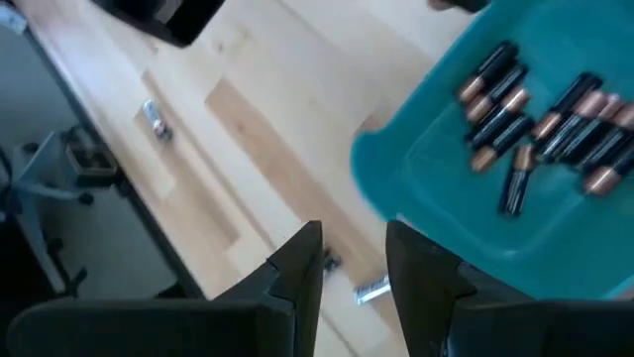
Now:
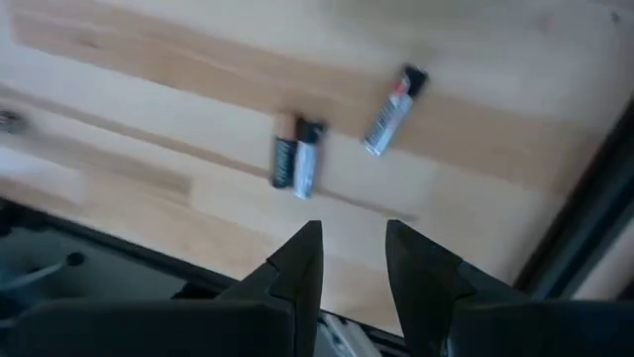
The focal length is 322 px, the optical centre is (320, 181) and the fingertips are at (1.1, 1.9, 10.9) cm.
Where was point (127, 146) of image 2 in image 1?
[216, 189]
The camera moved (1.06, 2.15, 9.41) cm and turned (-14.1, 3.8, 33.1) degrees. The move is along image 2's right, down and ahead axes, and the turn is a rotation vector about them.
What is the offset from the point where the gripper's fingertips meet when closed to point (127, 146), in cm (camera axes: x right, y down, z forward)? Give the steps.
Same point in image 1: (216, 189)
Lens distortion: small
Corrected for the turn = (216, 189) rotated by (14.1, -3.8, -33.1) degrees = (192, 176)
Shift in x = 192 - 127 = 65 px
Pixels from centre = 192 - 320 = -128 px
Depth = (focal length * move right - pixels from centre * move ahead) / shift = (322 * 1.06 - (-128) * 9.41) / 65 = (341.32 - (-1204.48)) / 65 = 1545.8 / 65 = 23.8 cm
Right of the camera ≈ -14.5 cm
Down from the camera ≈ -2.6 cm
From the fingertips = (right, down, depth) - fingertips = (-14.5, -2.6, 23.8) - (1.1, 1.9, 10.9) = (-15.6, -4.5, 12.9) cm
Is that point where the fingertips would close? no
